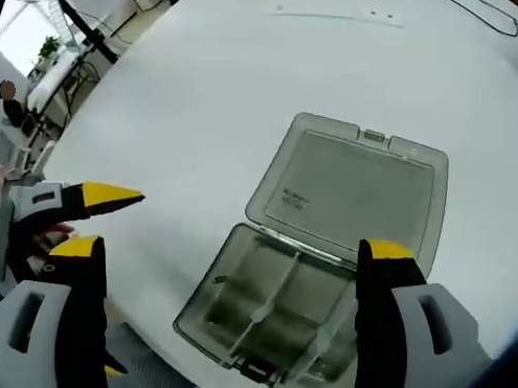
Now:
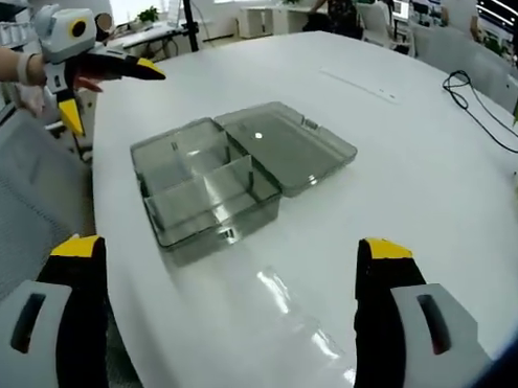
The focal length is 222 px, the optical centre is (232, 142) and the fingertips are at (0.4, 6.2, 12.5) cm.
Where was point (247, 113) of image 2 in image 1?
[280, 168]
